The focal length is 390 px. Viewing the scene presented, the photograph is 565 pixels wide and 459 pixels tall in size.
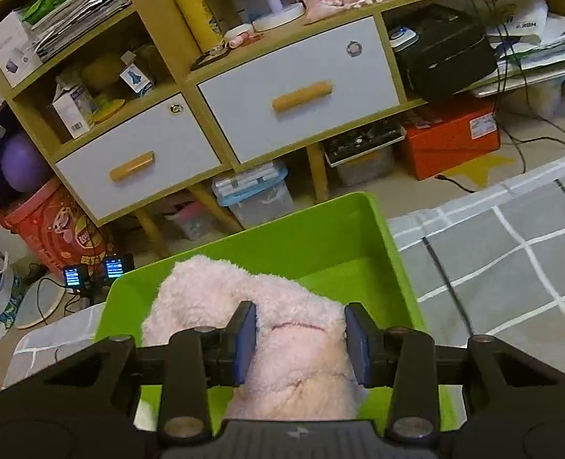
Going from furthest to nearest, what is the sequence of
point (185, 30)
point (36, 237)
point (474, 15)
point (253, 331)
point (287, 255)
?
point (36, 237)
point (185, 30)
point (474, 15)
point (287, 255)
point (253, 331)

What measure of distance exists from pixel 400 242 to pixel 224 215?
67.5cm

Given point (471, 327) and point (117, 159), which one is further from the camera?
point (117, 159)

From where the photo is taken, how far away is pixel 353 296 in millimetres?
311

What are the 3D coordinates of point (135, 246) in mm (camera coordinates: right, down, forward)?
(-455, 55, 1154)

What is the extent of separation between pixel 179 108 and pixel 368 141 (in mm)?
409

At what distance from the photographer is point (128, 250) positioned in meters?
1.151

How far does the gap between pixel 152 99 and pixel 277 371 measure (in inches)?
29.44

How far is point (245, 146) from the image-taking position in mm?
810

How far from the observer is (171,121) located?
76.4cm

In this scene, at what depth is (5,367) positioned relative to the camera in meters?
1.010

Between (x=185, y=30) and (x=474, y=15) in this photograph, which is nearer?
(x=474, y=15)

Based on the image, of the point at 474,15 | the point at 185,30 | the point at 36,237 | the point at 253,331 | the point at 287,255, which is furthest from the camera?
the point at 36,237

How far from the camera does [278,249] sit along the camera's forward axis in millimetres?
333

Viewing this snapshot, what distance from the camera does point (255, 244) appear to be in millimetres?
330

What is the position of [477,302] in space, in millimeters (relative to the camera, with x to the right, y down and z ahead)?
(141, 54, 256)

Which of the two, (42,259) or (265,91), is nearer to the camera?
(265,91)

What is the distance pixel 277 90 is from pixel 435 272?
554 millimetres

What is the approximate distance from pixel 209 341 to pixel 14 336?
4.656ft

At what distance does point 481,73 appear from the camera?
2.216 ft

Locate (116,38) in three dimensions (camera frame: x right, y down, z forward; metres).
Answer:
(-0.424, -0.477, 0.838)

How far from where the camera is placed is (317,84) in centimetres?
72.6

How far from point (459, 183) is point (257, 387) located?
82.2 cm
